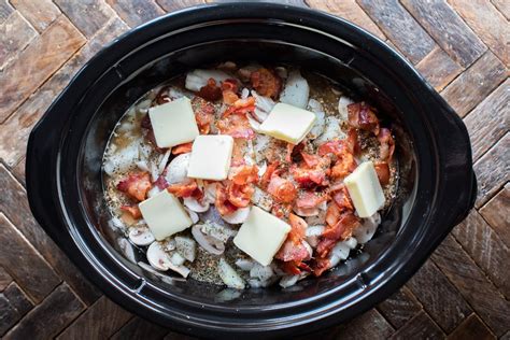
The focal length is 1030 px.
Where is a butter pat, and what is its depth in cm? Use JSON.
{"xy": [261, 236], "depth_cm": 84.0}
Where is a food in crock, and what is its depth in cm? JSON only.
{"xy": [250, 174], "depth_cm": 84.4}
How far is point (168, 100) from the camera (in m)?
0.878
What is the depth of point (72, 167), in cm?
81.8
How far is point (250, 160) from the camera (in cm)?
85.7
